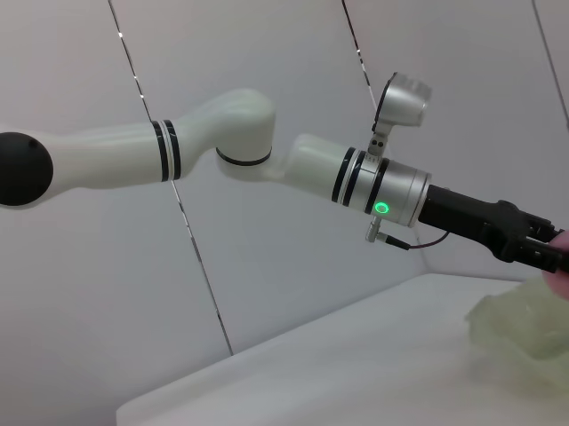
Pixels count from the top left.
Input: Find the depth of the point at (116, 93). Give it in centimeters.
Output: I'd say 87.6 cm.
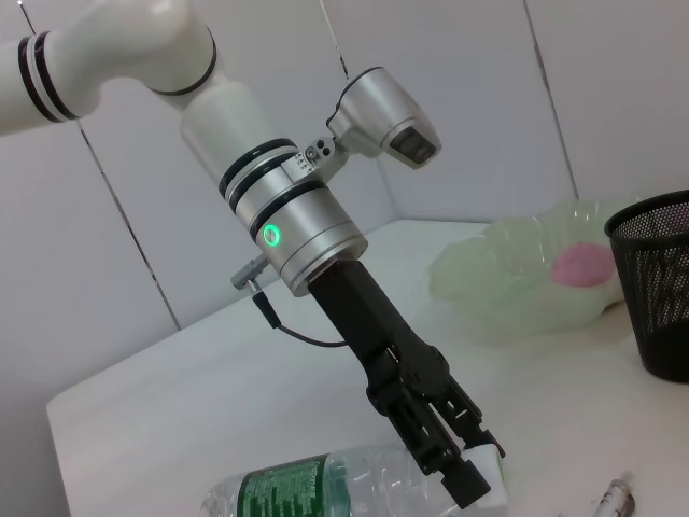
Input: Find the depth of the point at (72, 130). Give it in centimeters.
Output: I'd say 87.7 cm.
